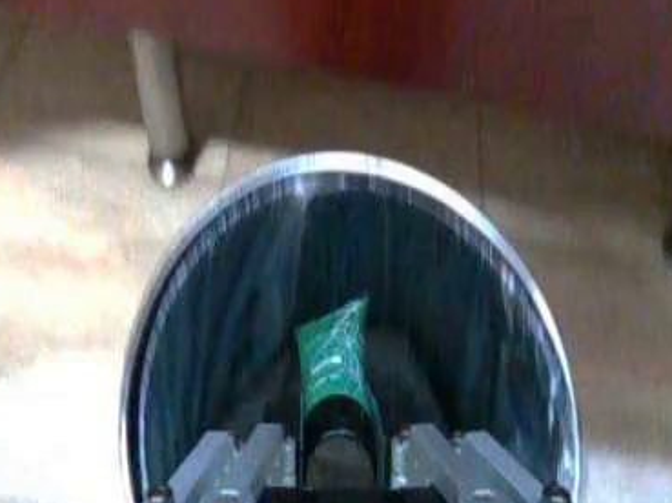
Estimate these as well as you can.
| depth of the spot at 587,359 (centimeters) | 64 |
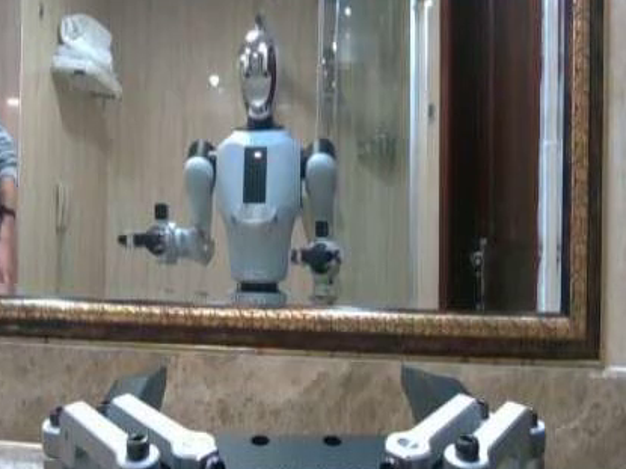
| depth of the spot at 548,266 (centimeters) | 70 |
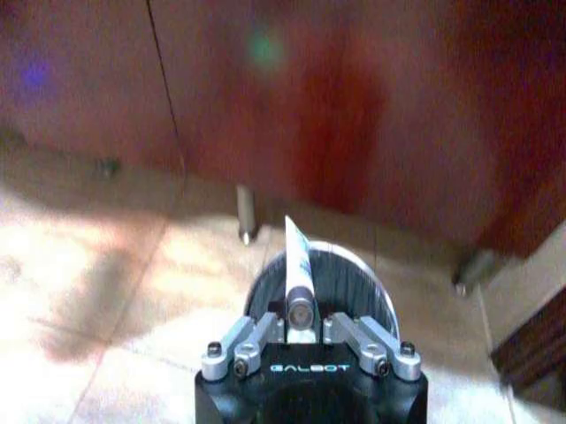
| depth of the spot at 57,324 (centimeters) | 69 |
